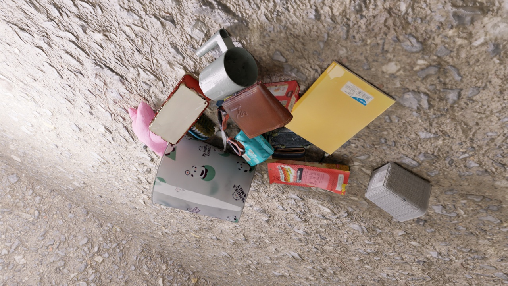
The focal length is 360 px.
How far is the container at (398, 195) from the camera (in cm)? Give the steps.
Opposite edges: (370, 177), (427, 208)
Actual size ≈ 15.4 cm
Apparent size = √((427 − 370)² + (208 − 177)²) = 65 px
Distance = focal length × actual size ÷ apparent size = 360 × 15.4 ÷ 65 = 85.3 cm
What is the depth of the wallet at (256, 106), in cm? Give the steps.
Opposite edges: (240, 91), (274, 129)
Actual size ≈ 10.3 cm
Apparent size = √((274 − 240)² + (129 − 91)²) = 51 px
Distance = focal length × actual size ÷ apparent size = 360 × 10.3 ÷ 51 = 72.7 cm
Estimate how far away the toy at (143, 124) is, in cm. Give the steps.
Opposite edges: (139, 103), (161, 156)
Actual size ≈ 16.7 cm
Apparent size = √((161 − 139)² + (156 − 103)²) = 57 px
Distance = focal length × actual size ÷ apparent size = 360 × 16.7 ÷ 57 = 105.5 cm
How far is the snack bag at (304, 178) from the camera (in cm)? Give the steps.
Opposite edges: (267, 168), (348, 179)
Actual size ≈ 21.0 cm
Apparent size = √((348 − 267)² + (179 − 168)²) = 82 px
Distance = focal length × actual size ÷ apparent size = 360 × 21.0 ÷ 82 = 92.2 cm
